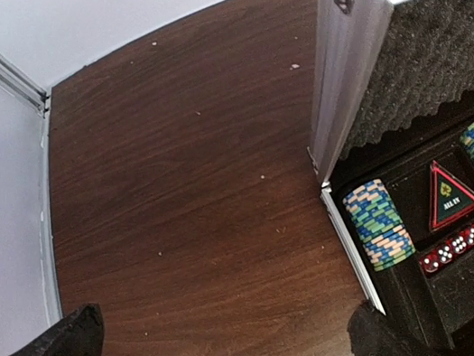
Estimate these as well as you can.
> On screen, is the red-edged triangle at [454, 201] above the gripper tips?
Yes
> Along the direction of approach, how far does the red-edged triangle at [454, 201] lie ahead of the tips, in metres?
0.134 m
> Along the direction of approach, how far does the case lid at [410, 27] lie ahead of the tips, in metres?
0.051 m
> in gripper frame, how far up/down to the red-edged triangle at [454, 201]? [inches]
Down 1.4 in
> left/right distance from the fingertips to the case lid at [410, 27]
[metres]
Right 0.073 m
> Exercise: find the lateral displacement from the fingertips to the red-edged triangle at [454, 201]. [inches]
Right 8.4 in
